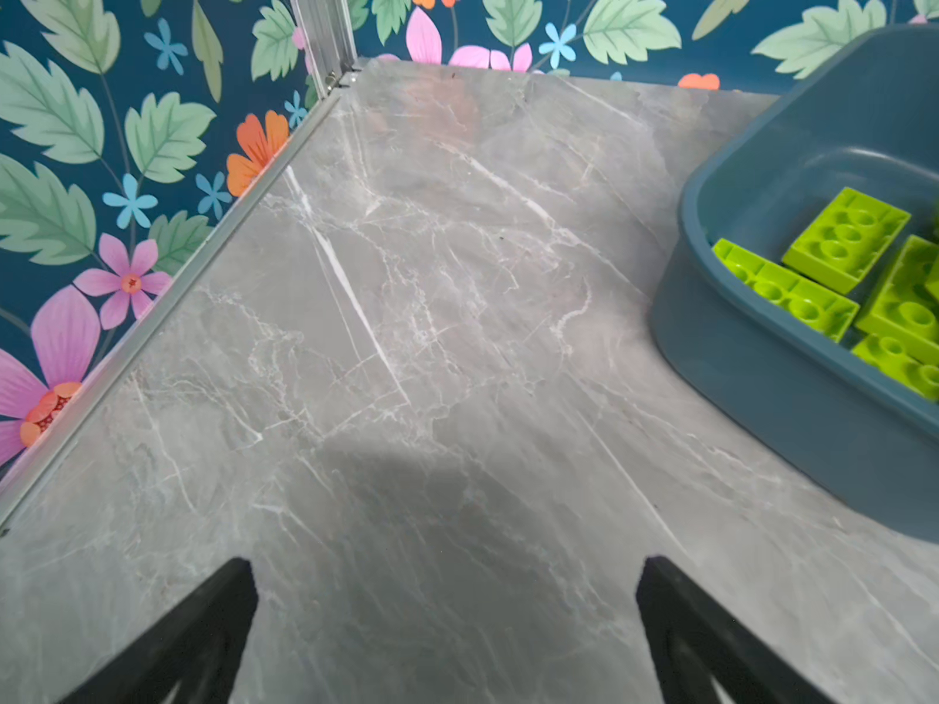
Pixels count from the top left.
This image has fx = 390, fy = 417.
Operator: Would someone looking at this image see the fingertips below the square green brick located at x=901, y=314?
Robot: Yes.
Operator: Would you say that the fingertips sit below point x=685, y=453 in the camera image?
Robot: Yes.
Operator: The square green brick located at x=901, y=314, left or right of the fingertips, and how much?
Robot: Around 0.206m right.
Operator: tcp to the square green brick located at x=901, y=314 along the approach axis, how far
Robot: 0.103m forward.
